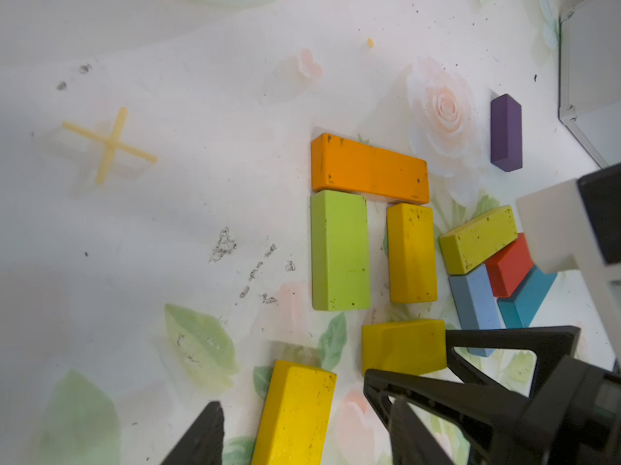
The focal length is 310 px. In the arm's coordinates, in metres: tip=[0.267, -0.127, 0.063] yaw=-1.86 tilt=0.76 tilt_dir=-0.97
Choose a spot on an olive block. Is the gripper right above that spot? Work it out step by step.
Olive block: pixel (476, 240)
Where the gripper would land: (246, 371)
Gap right in the picture ~ 0.177 m
Gap up in the picture ~ 0.066 m
Picture right, in the arm's axes = (cos(yaw), sin(yaw)) = (cos(-1.86), sin(-1.86)) = (-0.285, -0.958)
Picture up, in the arm's axes = (-sin(yaw), cos(yaw)) = (0.958, -0.285)
Move = gap right * picture right + gap up * picture up = 0.177 * (-0.285, -0.958) + 0.066 * (0.958, -0.285) = (0.013, -0.188) m
Goal = tip + move = (0.267, -0.127) + (0.013, -0.188) = (0.280, -0.315) m
Length of the move = sqrt(0.013**2 + (-0.188)**2) = 0.188 m
Lined up (within 0.02 m)? 0.188 >= 0.02, so no
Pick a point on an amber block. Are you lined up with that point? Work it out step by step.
Amber block: pixel (411, 254)
Where the gripper would land: (246, 371)
Gap right in the picture ~ 0.103 m
Gap up in the picture ~ 0.055 m
Picture right, in the arm's axes = (cos(yaw), sin(yaw)) = (cos(-1.86), sin(-1.86)) = (-0.285, -0.958)
Picture up, in the arm's axes = (-sin(yaw), cos(yaw)) = (0.958, -0.285)
Move = gap right * picture right + gap up * picture up = 0.103 * (-0.285, -0.958) + 0.055 * (0.958, -0.285) = (0.023, -0.114) m
Goal = tip + move = (0.267, -0.127) + (0.023, -0.114) = (0.290, -0.241) m
Length of the move = sqrt(0.023**2 + (-0.114)**2) = 0.116 m
Lined up (within 0.02 m)? 0.116 >= 0.02, so no
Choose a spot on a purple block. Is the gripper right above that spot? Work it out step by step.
Purple block: pixel (506, 132)
Where the gripper would land: (246, 371)
Gap right in the picture ~ 0.240 m
Gap up in the picture ~ 0.162 m
Picture right, in the arm's axes = (cos(yaw), sin(yaw)) = (cos(-1.86), sin(-1.86)) = (-0.285, -0.958)
Picture up, in the arm's axes = (-sin(yaw), cos(yaw)) = (0.958, -0.285)
Move = gap right * picture right + gap up * picture up = 0.240 * (-0.285, -0.958) + 0.162 * (0.958, -0.285) = (0.087, -0.276) m
Goal = tip + move = (0.267, -0.127) + (0.087, -0.276) = (0.354, -0.403) m
Length of the move = sqrt(0.087**2 + (-0.276)**2) = 0.289 m
Lined up (within 0.02 m)? 0.289 >= 0.02, so no
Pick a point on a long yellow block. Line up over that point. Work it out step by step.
Long yellow block: pixel (289, 455)
Where the gripper would land: (246, 371)
Gap right in the picture ~ 0.017 m
Gap up in the picture ~ -0.035 m
Picture right, in the arm's axes = (cos(yaw), sin(yaw)) = (cos(-1.86), sin(-1.86)) = (-0.285, -0.958)
Picture up, in the arm's axes = (-sin(yaw), cos(yaw)) = (0.958, -0.285)
Move = gap right * picture right + gap up * picture up = 0.017 * (-0.285, -0.958) + (-0.035) * (0.958, -0.285) = (-0.038, -0.006) m
Goal = tip + move = (0.267, -0.127) + (-0.038, -0.006) = (0.229, -0.133) m
Length of the move = sqrt((-0.038)**2 + (-0.006)**2) = 0.038 m
Lined up before moving (within 0.02 m)? 0.038 >= 0.02, so no
